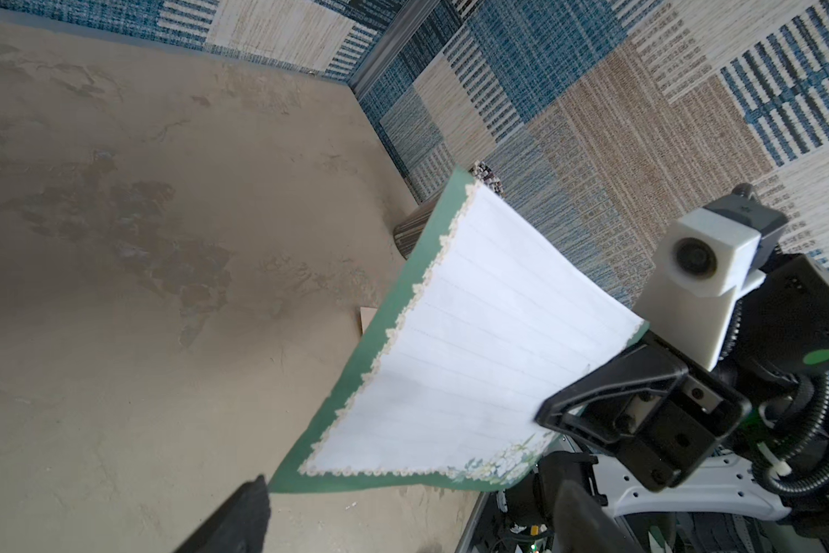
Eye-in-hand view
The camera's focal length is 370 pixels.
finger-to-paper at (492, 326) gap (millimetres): 70
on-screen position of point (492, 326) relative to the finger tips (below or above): above
